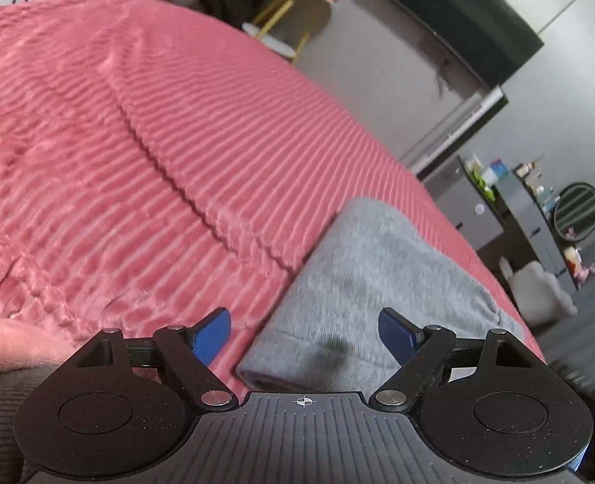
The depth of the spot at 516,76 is 1187 millimeters.
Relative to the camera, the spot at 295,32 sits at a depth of 1591 millimeters.
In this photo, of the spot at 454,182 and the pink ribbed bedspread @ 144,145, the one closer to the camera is the pink ribbed bedspread @ 144,145.
